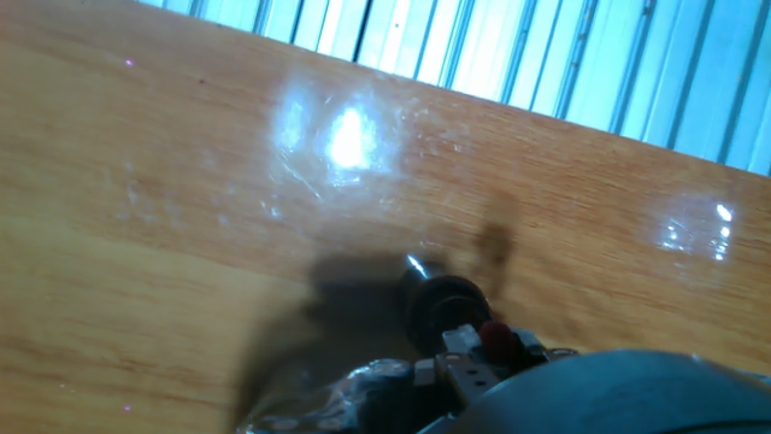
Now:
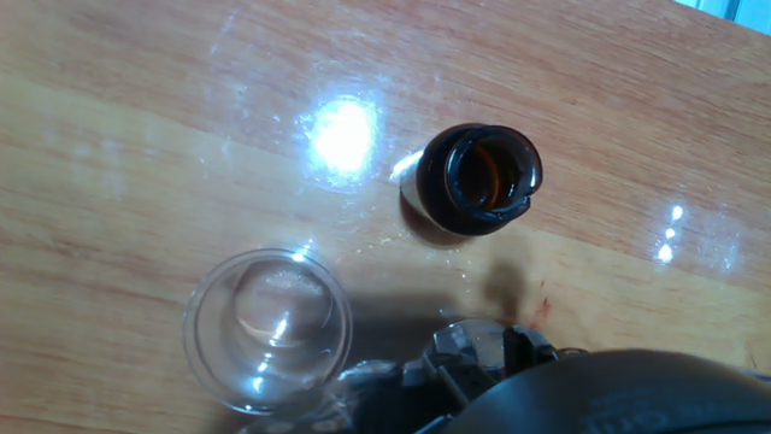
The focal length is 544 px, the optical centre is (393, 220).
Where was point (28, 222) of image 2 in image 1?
[99, 347]
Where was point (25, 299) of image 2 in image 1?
[101, 407]
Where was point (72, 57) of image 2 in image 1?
[127, 215]
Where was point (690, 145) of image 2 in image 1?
[636, 255]
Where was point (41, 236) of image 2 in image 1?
[110, 358]
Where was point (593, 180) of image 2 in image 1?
[553, 288]
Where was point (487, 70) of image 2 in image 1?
[462, 204]
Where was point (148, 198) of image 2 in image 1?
[193, 323]
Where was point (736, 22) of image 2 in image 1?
[675, 150]
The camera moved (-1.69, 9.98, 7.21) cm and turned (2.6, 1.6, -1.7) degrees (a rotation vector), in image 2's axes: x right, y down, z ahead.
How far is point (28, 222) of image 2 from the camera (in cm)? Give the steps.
In image 1: (99, 347)
Lens distortion: small
Without the rotation = (99, 347) rotated by (-2.6, -1.6, 1.7) degrees = (71, 366)
Parallax in y = 366 - 222 = 144 px
Pixels from centre = 366 - 220 = 146 px
Depth = (focal length · move down - pixels from centre · move ahead) / parallax = (544 · 9.98 - 146 · 7.21) / 144 = (5429.12 - 1052.66) / 144 = 4376.46 / 144 = 30.4 cm
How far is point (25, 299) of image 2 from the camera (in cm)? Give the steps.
In image 1: (101, 407)
Lens distortion: small
Without the rotation = (101, 407) rotated by (-2.6, -1.6, 1.7) degrees = (70, 429)
Parallax in y = 429 - 299 = 130 px
Pixels from centre = 429 - 220 = 209 px
Depth = (focal length · move down - pixels from centre · move ahead) / parallax = (544 · 9.98 - 209 · 7.21) / 130 = (5429.12 - 1506.89) / 130 = 3922.23 / 130 = 30.2 cm
